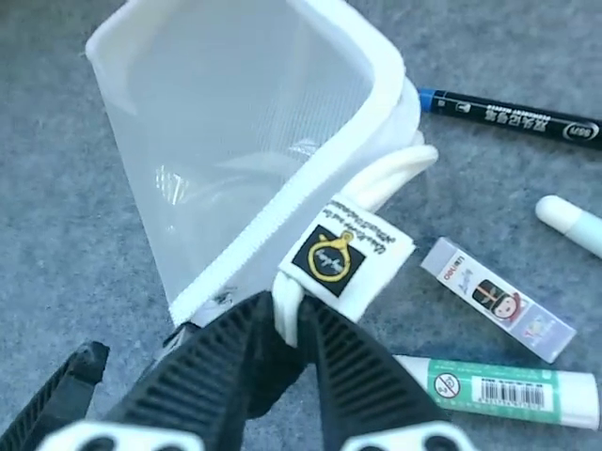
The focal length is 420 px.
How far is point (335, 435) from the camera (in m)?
0.080
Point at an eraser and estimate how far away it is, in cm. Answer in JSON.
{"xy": [497, 298], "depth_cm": 16.5}
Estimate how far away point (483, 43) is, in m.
0.190
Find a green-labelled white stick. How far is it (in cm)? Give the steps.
Position in the image: (499, 391)
Opposite edges: (494, 415), (500, 366)
Apparent size = √((500 − 494)² + (415 − 366)²) = 49 px
True size ≈ 1.9 cm
Distance = focal length × true size / apparent size = 420 × 1.9 / 49 = 16.3 cm
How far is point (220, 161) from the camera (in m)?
0.252
